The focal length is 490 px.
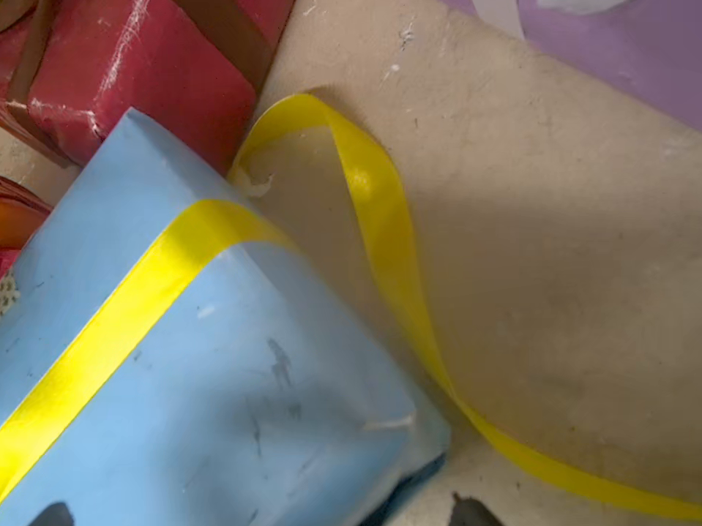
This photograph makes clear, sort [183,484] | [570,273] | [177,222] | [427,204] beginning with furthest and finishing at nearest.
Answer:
[427,204], [570,273], [177,222], [183,484]

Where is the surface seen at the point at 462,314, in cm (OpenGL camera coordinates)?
(3.6, -1.6, -17.7)

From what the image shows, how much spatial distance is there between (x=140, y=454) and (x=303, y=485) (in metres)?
0.045

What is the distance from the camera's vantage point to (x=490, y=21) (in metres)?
0.188

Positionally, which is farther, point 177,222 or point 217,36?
point 217,36

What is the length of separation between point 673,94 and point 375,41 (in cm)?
11.2

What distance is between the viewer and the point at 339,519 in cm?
10.6

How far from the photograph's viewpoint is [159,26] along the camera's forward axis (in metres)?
0.177

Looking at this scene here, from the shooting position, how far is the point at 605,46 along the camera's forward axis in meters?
0.154

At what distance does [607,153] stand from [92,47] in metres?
0.186

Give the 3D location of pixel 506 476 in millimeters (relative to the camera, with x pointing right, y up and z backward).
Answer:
(44, -60, -161)

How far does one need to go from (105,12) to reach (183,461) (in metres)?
0.163

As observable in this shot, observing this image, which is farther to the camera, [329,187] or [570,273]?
[329,187]

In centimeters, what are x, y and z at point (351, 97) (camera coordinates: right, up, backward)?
(-0.1, 6.8, -21.8)

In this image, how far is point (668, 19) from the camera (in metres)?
0.129

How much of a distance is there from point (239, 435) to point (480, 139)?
133 millimetres

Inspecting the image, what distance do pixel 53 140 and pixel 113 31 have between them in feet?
0.194

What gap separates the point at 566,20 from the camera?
0.514ft

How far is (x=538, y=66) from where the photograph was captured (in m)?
0.189

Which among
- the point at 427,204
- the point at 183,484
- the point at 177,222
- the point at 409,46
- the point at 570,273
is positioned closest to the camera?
the point at 183,484

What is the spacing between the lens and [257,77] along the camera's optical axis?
228 mm

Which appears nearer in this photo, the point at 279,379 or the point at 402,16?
the point at 279,379

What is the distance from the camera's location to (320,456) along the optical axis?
0.103 m
